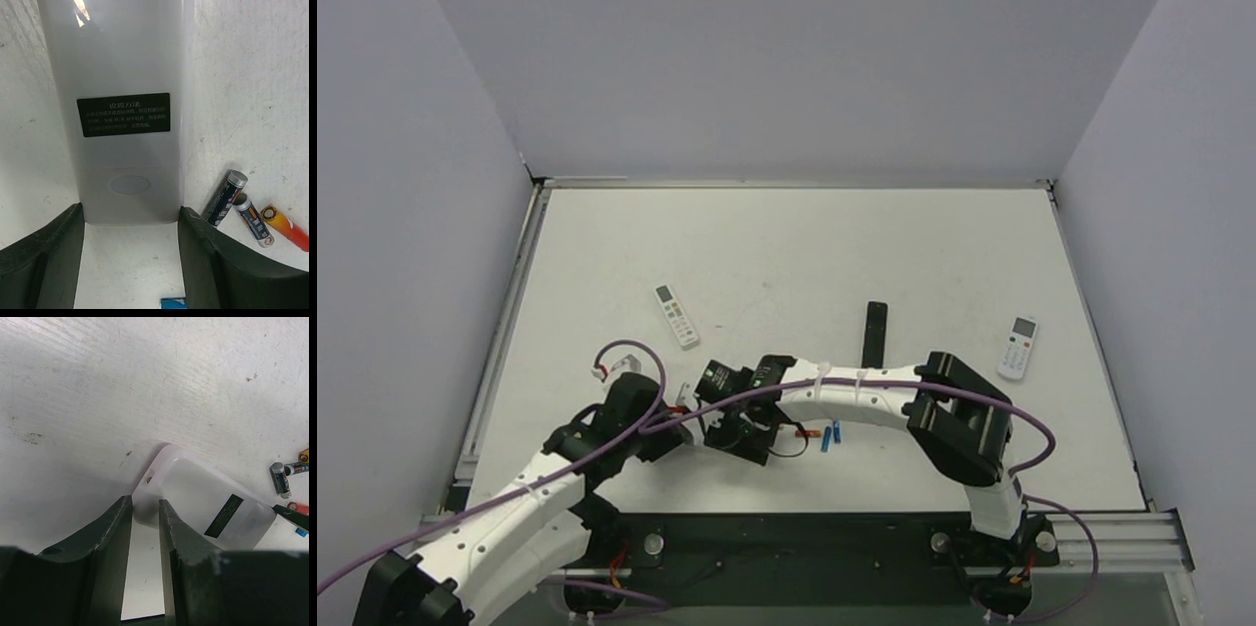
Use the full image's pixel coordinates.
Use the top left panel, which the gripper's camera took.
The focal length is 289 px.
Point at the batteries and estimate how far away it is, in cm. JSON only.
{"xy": [224, 198], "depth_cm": 15.6}
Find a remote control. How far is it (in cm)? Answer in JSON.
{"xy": [123, 88], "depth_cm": 11.0}
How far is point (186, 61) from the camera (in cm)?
11.5
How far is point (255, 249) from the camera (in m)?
0.19
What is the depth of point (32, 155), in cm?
14.7
